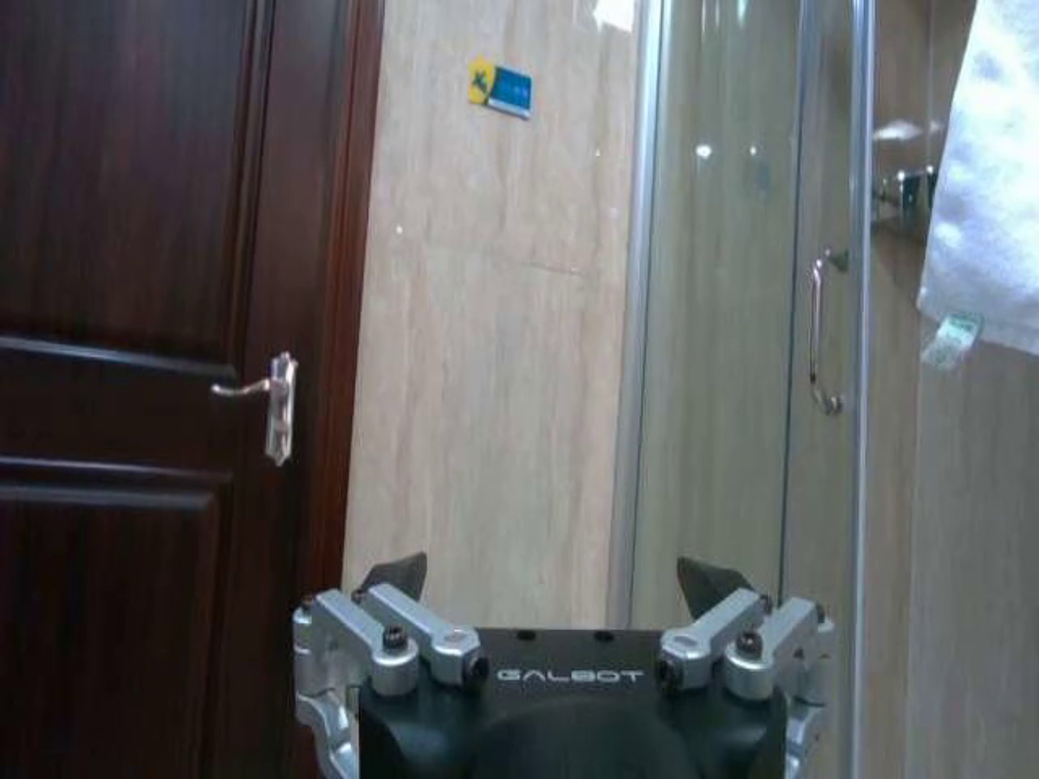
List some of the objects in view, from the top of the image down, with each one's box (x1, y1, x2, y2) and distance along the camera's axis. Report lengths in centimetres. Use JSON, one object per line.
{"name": "white towel", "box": [919, 0, 1039, 355], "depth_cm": 50.8}
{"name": "dark brown wooden door", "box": [0, 0, 382, 777], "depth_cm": 91.4}
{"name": "glass shower door", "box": [615, 0, 862, 777], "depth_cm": 82.4}
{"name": "blue and yellow sign", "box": [468, 57, 532, 118], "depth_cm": 100.5}

